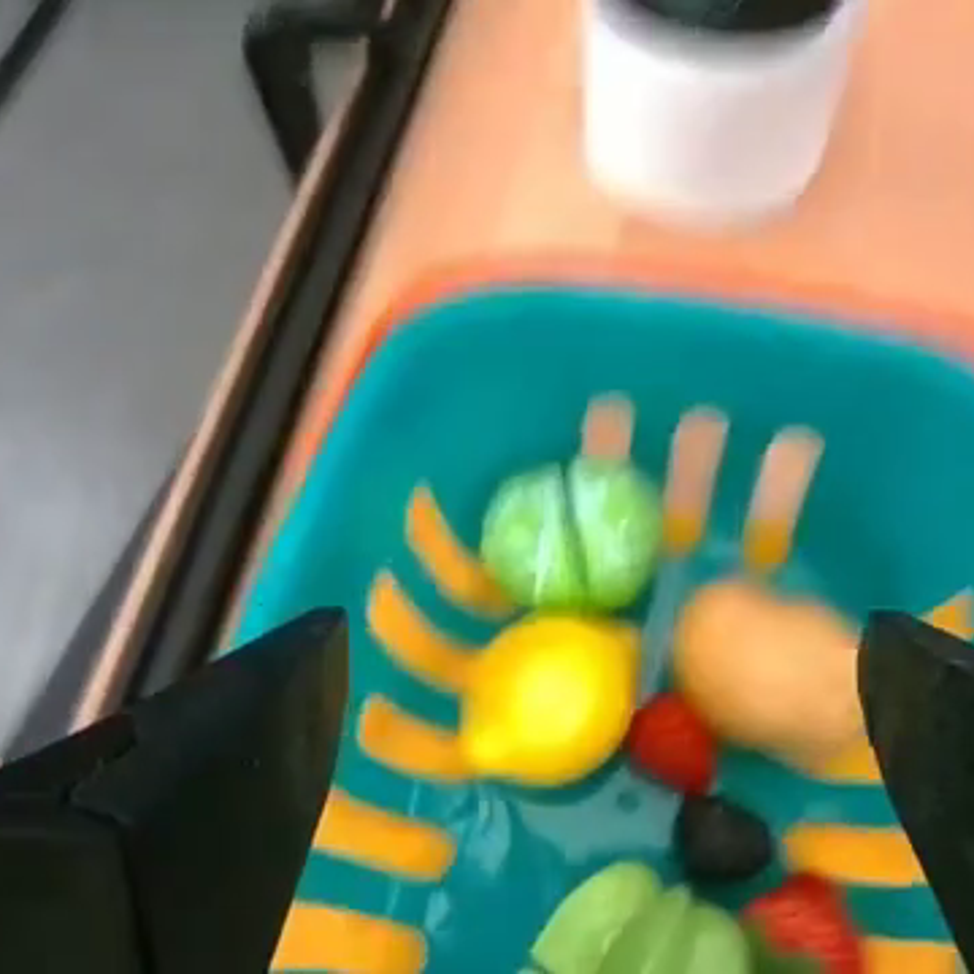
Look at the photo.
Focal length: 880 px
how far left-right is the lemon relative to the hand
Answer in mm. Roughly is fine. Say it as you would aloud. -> left five millimetres
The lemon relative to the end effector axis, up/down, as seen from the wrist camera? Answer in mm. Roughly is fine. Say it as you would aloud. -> down sixty-five millimetres
